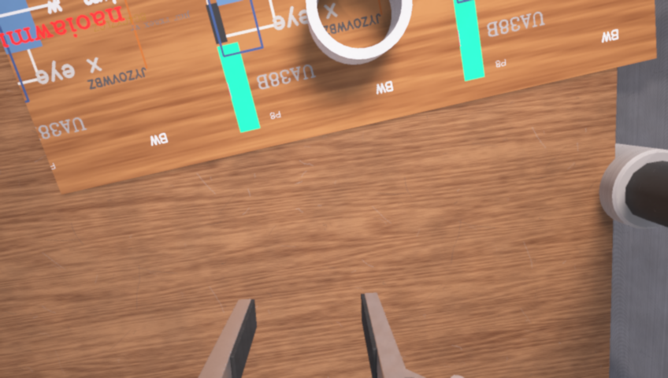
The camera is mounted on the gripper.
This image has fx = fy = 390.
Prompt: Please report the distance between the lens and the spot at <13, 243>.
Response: Relative to the camera, the spot at <13, 243> sits at a depth of 0.422 metres.

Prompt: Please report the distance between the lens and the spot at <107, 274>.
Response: Relative to the camera, the spot at <107, 274> sits at a depth of 0.434 metres.

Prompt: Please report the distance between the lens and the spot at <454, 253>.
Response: Relative to the camera, the spot at <454, 253> sits at a depth of 0.449 metres.

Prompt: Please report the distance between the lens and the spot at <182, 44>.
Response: Relative to the camera, the spot at <182, 44> sits at a depth of 0.385 metres.

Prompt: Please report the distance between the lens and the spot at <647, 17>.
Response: Relative to the camera, the spot at <647, 17> sits at a depth of 0.401 metres.

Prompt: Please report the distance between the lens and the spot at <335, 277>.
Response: Relative to the camera, the spot at <335, 277> sits at a depth of 0.449 metres.

